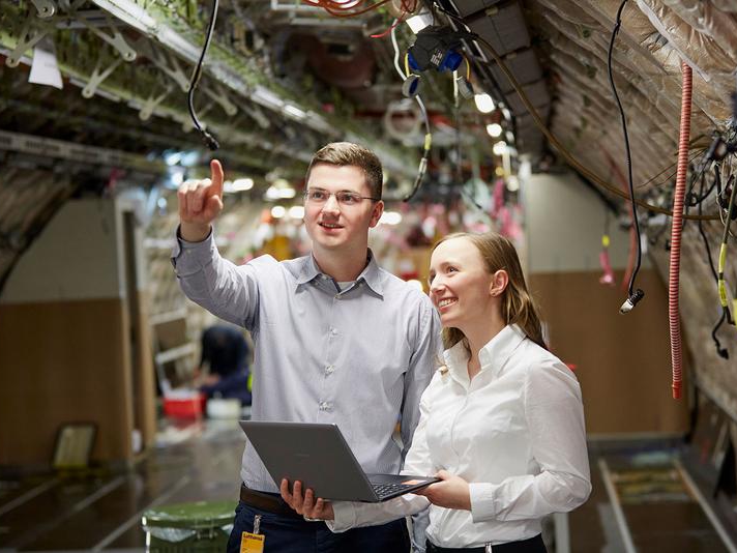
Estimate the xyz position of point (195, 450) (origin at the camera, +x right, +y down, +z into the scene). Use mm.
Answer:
(-1831, 1842, 11216)

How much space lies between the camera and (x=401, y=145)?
14.7 meters

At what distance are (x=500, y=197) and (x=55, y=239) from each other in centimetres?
444

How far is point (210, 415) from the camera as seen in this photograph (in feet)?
44.7

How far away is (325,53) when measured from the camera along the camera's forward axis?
840 centimetres

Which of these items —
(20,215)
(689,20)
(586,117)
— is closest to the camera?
(689,20)

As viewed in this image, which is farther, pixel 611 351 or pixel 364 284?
pixel 611 351

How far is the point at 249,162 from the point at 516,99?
275 inches

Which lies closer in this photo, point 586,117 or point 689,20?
point 689,20

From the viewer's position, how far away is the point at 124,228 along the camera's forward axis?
36.5 ft

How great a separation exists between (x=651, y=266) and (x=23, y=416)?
6.31 m

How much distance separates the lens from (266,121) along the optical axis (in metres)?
7.07

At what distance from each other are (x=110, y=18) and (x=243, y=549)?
241 cm

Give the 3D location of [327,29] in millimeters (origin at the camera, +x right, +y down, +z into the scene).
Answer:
(-259, -1563, 6712)

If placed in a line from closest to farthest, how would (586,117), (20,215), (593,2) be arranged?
1. (593,2)
2. (586,117)
3. (20,215)

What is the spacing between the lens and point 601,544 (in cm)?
697

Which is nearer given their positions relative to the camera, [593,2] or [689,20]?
[689,20]

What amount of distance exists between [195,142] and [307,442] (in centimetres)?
871

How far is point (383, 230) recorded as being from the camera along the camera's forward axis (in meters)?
17.9

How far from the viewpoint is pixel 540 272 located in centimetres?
1025

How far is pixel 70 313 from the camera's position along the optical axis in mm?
10560

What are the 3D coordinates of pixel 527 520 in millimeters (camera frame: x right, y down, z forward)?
(384, 589, 2555)

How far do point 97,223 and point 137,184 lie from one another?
2.28 ft
